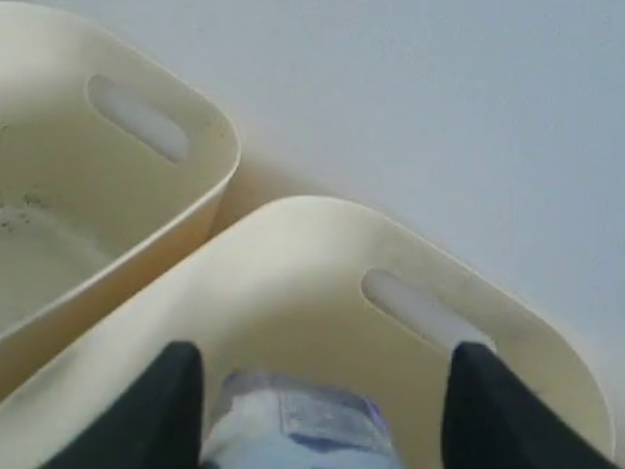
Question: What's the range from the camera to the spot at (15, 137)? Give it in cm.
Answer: The spot at (15, 137) sits about 43.9cm away.

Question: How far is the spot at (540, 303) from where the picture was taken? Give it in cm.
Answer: The spot at (540, 303) sits about 34.3cm away.

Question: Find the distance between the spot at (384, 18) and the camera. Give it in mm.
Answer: It's about 325mm away.

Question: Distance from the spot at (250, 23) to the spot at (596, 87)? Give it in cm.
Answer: About 17.5cm apart.

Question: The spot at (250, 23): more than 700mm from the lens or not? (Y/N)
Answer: N

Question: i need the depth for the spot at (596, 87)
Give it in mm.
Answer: About 290mm.

